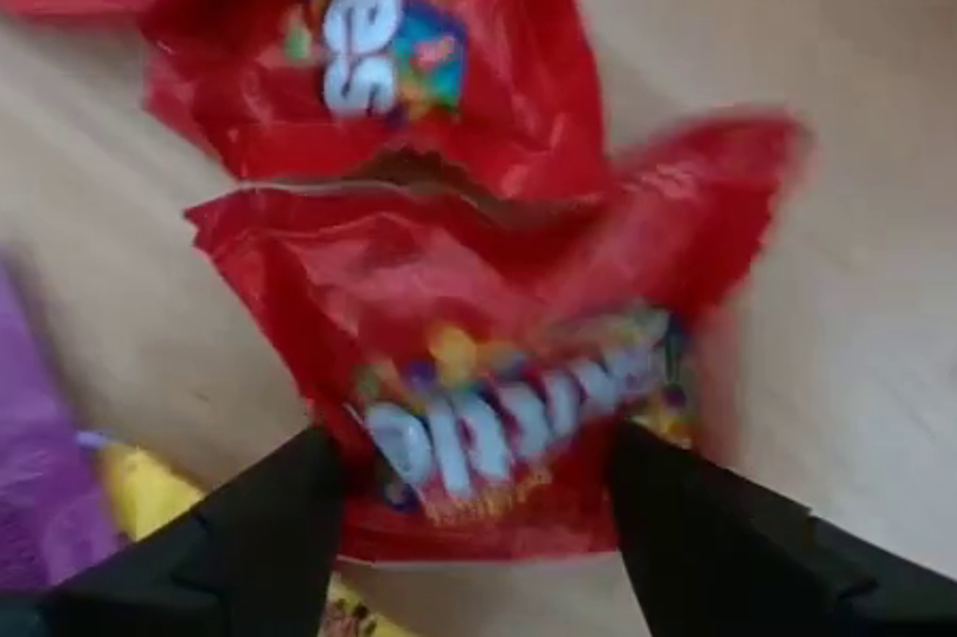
The red packet located at (506,401) lies roughly 1 inch from the fingertips.
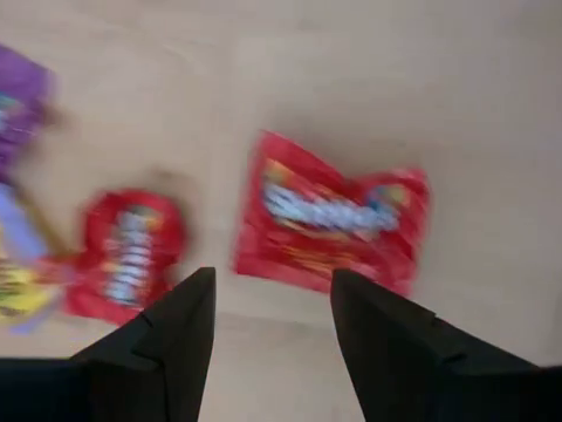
The smaller red packet lies roughly 4 inches from the fingertips.
